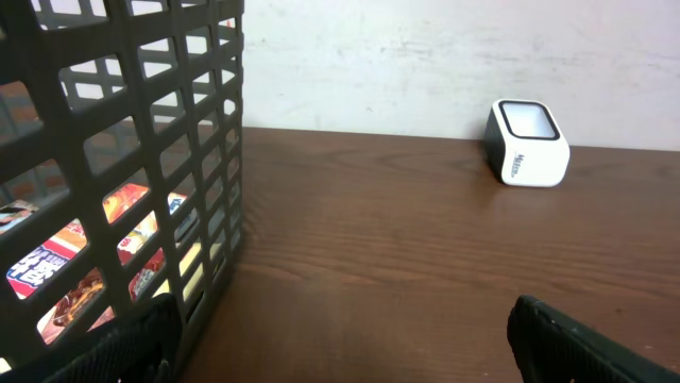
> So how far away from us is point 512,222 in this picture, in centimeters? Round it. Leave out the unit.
41
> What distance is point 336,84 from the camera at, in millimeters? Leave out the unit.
574
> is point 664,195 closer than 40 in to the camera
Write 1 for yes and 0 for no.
1
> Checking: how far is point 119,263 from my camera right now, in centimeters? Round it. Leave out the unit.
14
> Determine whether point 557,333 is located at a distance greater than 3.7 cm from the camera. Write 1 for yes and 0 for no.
1
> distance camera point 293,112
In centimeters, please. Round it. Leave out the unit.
60
